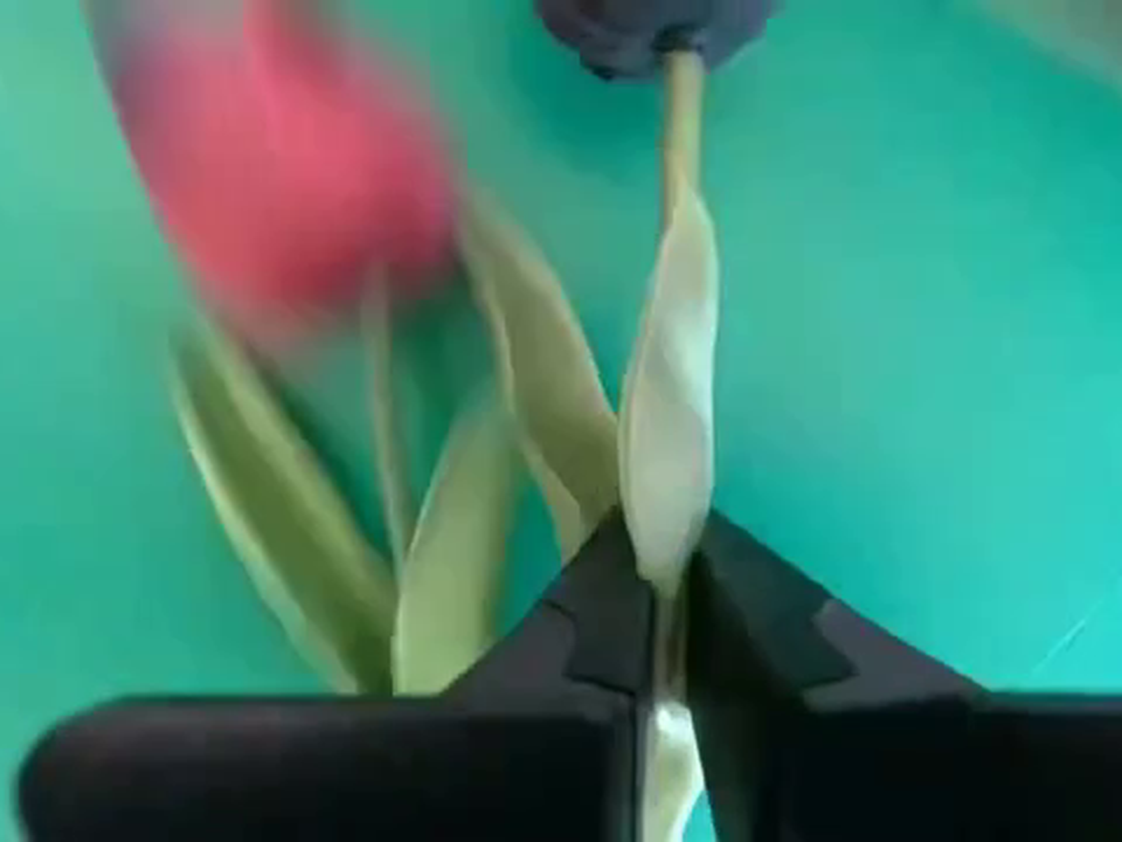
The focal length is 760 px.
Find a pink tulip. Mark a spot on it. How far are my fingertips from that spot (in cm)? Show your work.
Where the fingertips would meet: at (651, 547), depth ≈ 10.9 cm
Pink tulip: at (286, 143), depth ≈ 11.3 cm
Ahead = object depth - fingertip depth = 11.3 - 10.9 = 0.4 cm
Right of the fingertips ≈ -5.5 cm
Down from the fingertips ≈ -6.0 cm
Straight-line distance = sqrt(ahead^2 + right^2 + down^2) = sqrt(0.4^2 + (-5.5)^2 + (-6.0)^2) = 8.1 cm
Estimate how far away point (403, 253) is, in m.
0.117
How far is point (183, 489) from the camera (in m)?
0.121
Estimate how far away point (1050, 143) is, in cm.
12.9
